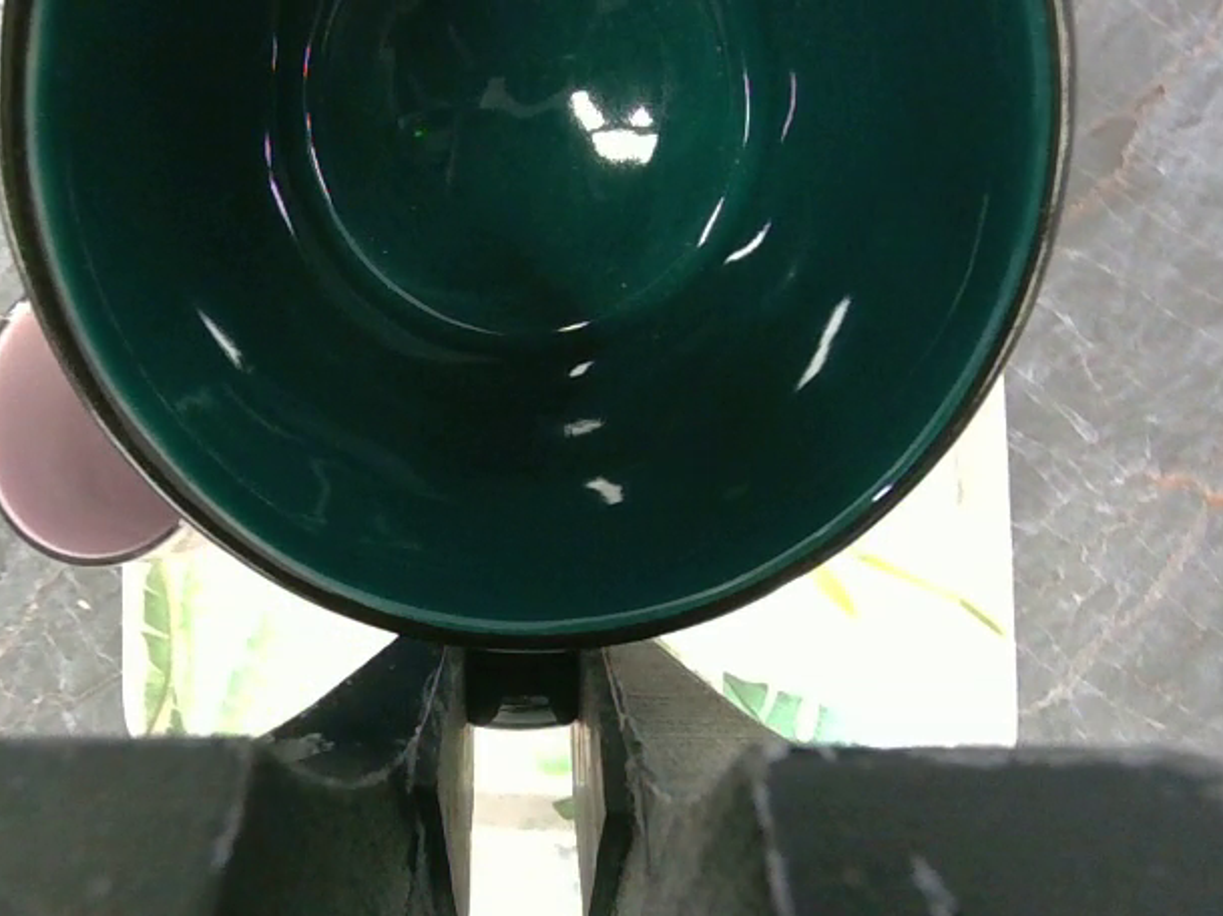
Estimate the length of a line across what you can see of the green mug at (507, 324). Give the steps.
True size ≈ 9.1 cm
Opposite edges: (43, 324), (1021, 324)
Size in the image = 1021 - 43 = 978 px
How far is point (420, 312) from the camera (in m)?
0.128
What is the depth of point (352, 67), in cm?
11.9
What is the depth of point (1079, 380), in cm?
27.5
